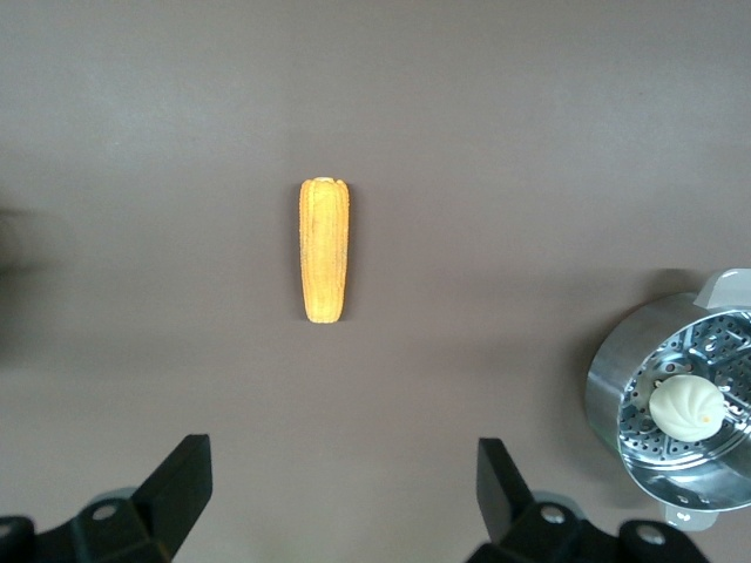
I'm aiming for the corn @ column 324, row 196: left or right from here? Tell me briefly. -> Going by the photo, left.
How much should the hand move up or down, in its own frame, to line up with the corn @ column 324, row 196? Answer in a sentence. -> Moving 11.2 centimetres up aligns it.
